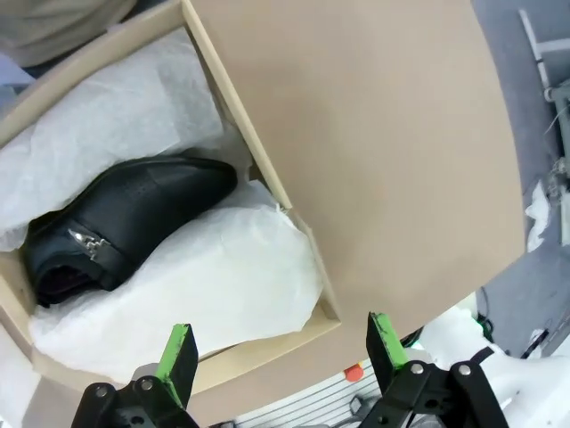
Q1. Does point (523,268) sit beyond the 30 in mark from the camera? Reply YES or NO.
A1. YES.

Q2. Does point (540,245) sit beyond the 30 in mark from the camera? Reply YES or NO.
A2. YES.

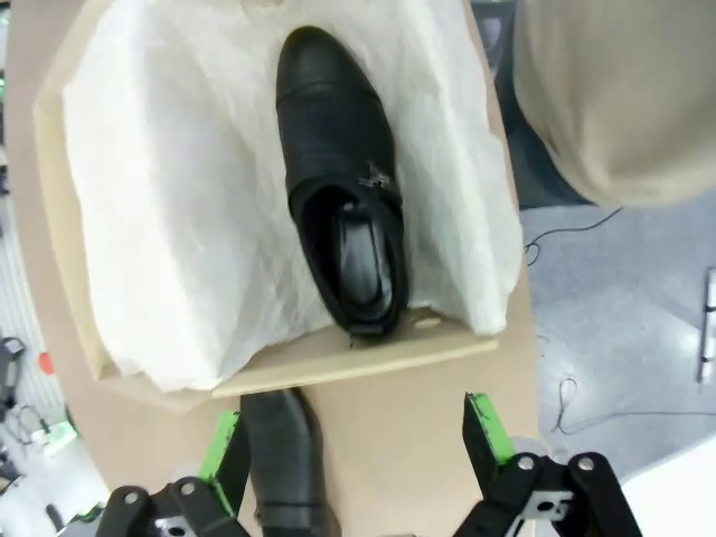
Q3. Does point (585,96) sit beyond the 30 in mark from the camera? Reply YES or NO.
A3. NO.

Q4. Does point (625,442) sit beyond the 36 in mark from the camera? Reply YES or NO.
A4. YES.

